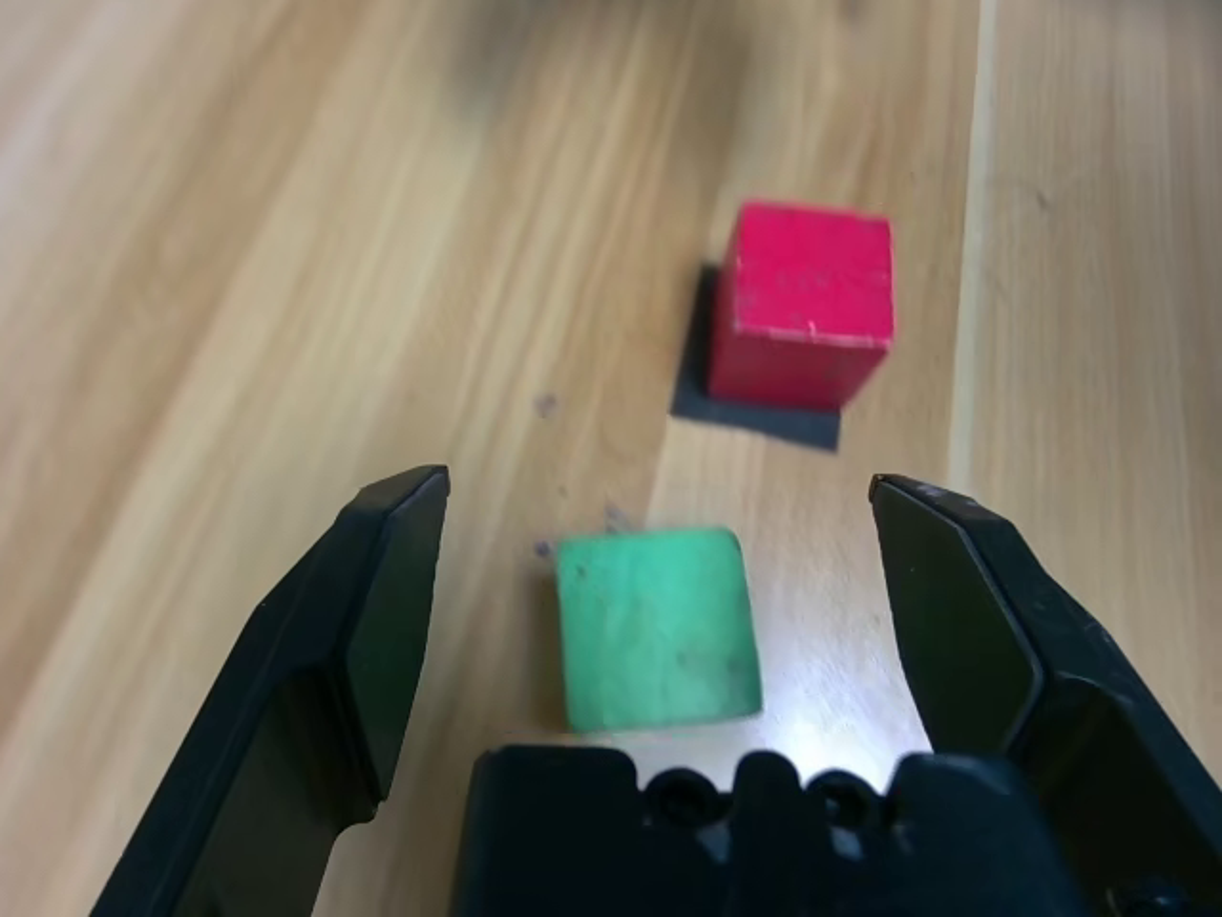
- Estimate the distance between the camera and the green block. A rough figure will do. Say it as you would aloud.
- Six inches
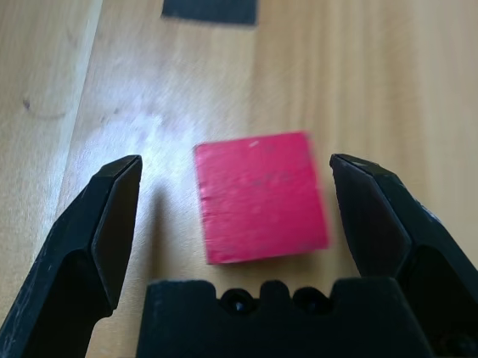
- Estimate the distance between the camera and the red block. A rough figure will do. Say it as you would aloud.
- Four inches
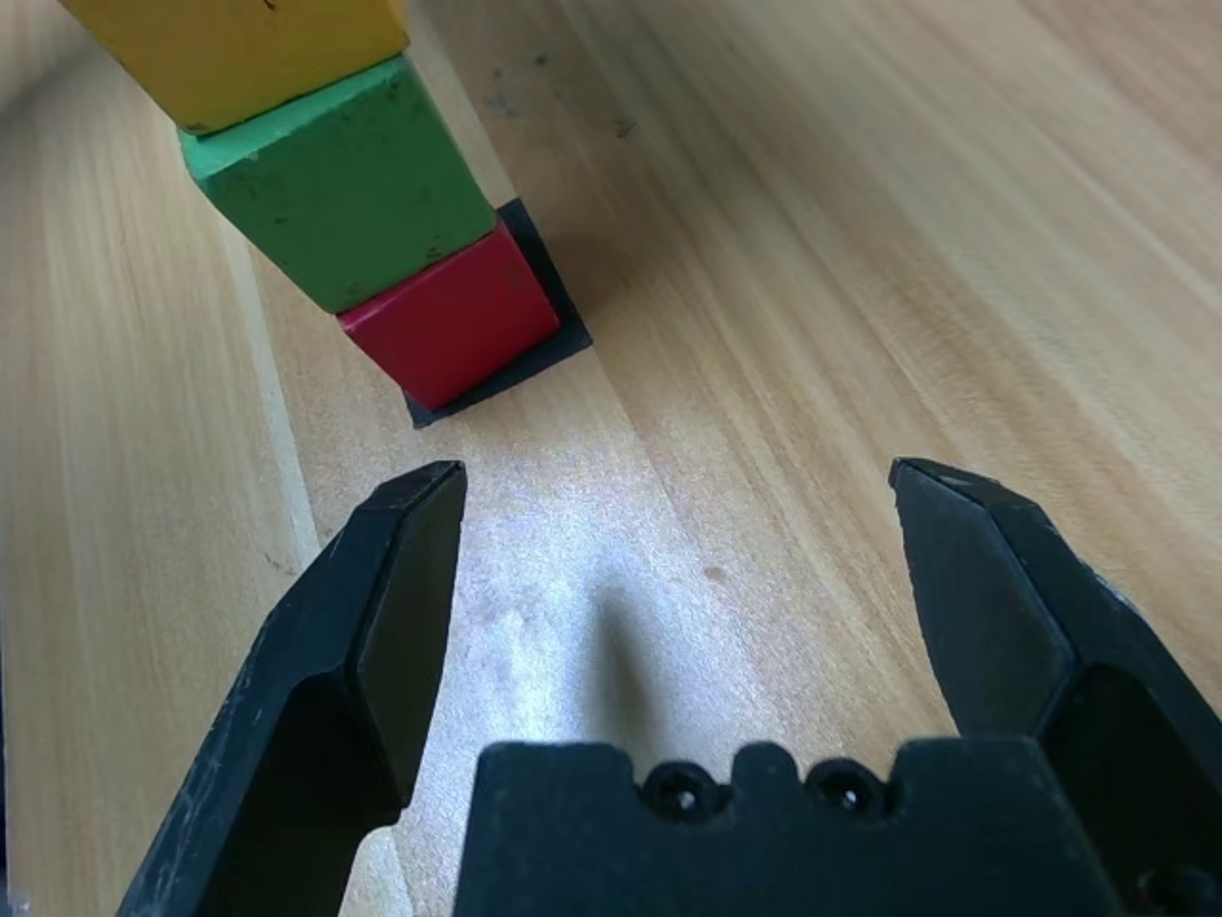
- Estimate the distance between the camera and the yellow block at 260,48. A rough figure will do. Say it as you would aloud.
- Four inches
